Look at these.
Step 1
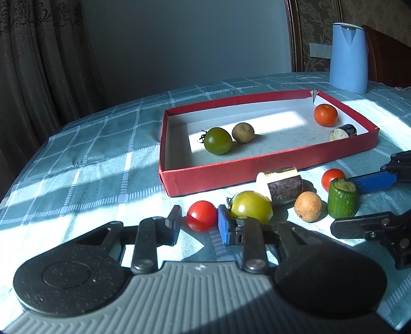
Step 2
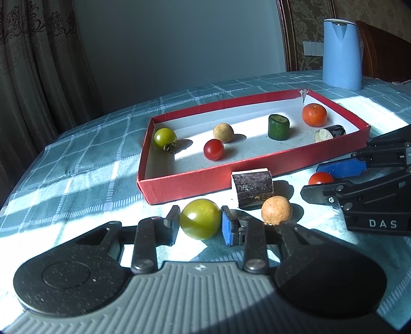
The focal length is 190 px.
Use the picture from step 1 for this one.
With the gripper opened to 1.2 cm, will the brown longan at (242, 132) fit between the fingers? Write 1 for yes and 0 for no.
0
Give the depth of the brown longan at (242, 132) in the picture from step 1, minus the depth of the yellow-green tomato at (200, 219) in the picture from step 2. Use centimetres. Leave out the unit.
11.6
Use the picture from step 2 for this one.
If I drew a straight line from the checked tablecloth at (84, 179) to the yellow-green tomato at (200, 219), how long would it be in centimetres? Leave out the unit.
23.0
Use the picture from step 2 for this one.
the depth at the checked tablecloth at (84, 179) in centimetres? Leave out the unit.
26.8
